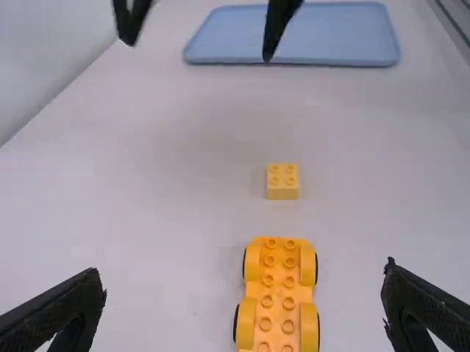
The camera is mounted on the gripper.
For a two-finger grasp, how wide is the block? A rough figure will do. About 32 mm across.
